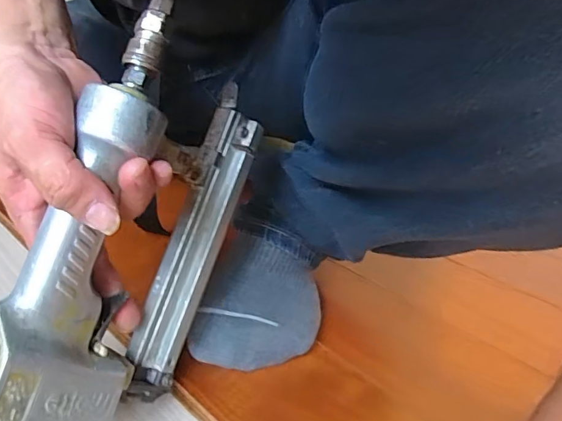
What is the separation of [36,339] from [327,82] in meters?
0.188

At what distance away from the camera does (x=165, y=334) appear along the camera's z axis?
31.5 centimetres

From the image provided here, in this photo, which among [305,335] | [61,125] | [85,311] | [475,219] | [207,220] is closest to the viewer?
[475,219]

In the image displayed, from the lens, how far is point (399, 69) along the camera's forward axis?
16.4 cm

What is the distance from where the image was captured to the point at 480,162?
161mm

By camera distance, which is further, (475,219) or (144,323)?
(144,323)

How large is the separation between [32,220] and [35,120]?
0.060 meters

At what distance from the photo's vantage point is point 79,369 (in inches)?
9.46

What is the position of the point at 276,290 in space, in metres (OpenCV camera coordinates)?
(-0.007, 0.065, 0.392)

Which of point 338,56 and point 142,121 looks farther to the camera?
point 142,121

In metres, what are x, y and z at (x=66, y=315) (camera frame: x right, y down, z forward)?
(-0.115, 0.057, 0.237)

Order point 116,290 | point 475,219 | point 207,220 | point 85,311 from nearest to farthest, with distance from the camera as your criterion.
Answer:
point 475,219 < point 85,311 < point 116,290 < point 207,220

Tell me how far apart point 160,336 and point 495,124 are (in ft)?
0.800

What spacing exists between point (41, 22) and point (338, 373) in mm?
332

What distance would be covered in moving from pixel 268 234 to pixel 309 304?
0.218ft

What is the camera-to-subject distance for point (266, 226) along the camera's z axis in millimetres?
414

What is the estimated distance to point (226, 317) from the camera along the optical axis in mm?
361

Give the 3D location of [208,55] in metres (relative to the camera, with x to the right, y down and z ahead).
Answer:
(-0.060, -0.127, 0.383)

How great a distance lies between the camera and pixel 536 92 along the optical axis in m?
0.130

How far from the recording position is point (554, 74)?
0.124m

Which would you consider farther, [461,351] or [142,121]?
[461,351]

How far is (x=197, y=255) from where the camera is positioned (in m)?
0.325

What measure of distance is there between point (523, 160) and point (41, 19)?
0.251 metres
